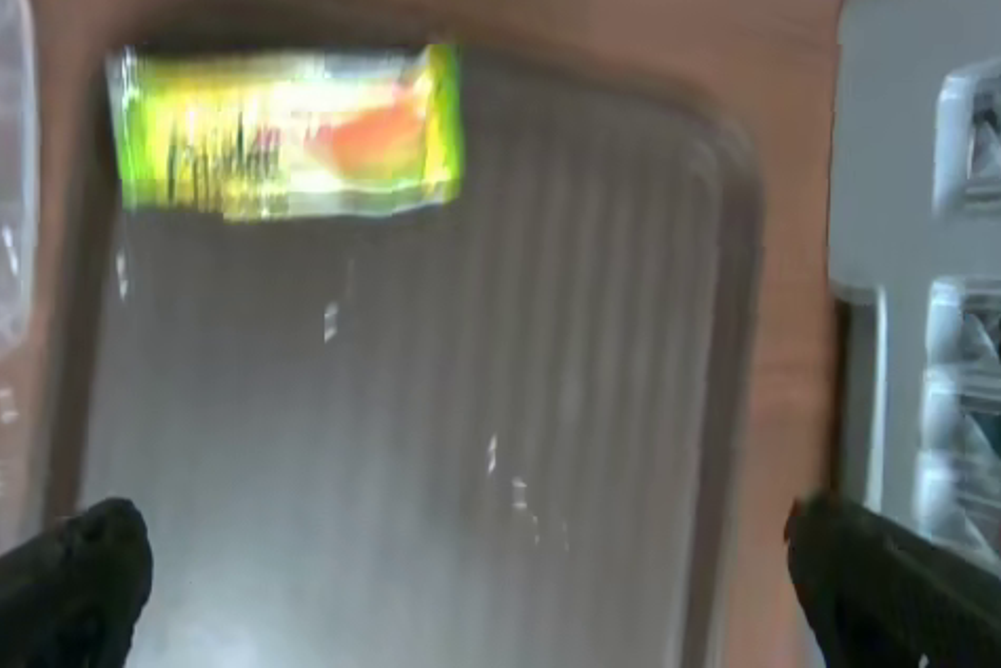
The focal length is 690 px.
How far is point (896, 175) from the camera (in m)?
0.339
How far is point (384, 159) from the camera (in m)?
0.285
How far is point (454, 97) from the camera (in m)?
0.303
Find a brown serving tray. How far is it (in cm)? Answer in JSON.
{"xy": [420, 395], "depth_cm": 29.8}
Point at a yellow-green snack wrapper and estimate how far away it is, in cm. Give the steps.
Position in the image: (293, 127)
Edge pixels: (115, 136), (460, 131)
Size in the image = sqrt((460 - 115)^2 + (136 - 131)^2) = 345 px
True size ≈ 13.4 cm
Depth = focal length * true size / size in the image = 690 * 13.4 / 345 = 26.8 cm
